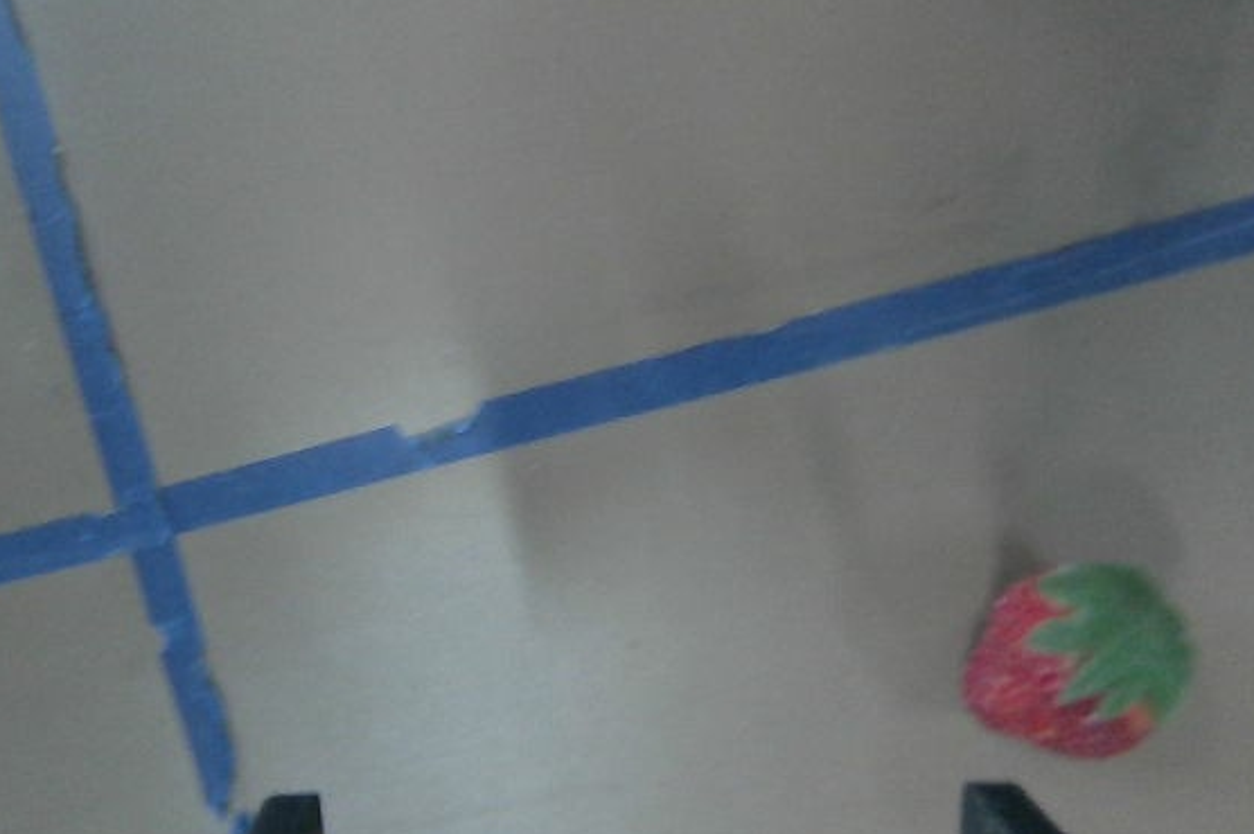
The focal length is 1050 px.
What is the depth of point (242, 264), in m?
0.200
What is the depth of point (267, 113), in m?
0.196
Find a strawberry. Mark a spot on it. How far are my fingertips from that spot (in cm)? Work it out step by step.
Where the fingertips would meet: at (635, 813), depth: about 16.0 cm
Strawberry: at (1081, 659), depth: about 17.0 cm
Ahead = object depth - fingertip depth = 17.0 - 16.0 = 1.0 cm
Right of the fingertips: about 7.3 cm
Down from the fingertips: about -2.2 cm
Distance = sqrt(ahead^2 + right^2 + down^2) = sqrt(1.0^2 + 7.3^2 + (-2.2)^2) = 7.7 cm
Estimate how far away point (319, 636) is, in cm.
20.9
